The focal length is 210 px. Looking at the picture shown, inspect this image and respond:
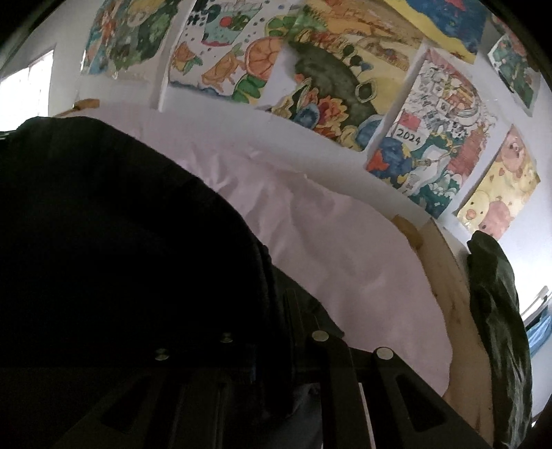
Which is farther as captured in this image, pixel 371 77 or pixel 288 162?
pixel 288 162

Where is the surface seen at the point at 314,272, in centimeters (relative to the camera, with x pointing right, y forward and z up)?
(5.4, 26.5, -4.1)

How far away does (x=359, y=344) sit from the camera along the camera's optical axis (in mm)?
195

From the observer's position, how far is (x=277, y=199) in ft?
1.162

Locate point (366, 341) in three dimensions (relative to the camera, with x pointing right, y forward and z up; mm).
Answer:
(103, 197, -111)

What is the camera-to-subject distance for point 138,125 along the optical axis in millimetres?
308

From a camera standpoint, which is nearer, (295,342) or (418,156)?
(295,342)

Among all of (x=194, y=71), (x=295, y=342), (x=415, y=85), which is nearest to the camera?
(x=295, y=342)

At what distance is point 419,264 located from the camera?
29.4 centimetres

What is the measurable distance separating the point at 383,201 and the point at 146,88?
71.1cm

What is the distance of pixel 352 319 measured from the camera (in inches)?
8.54

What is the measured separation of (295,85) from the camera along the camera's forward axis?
0.361 meters

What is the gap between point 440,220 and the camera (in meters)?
0.444

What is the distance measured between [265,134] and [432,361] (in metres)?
0.525

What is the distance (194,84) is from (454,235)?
2.610 ft

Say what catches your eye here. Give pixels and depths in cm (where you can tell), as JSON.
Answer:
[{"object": "dark green cloth", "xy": [497, 311]}, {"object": "bed sheet", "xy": [328, 242], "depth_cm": 30.5}]

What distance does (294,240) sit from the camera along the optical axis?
0.305 m

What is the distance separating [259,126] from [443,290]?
0.515 meters
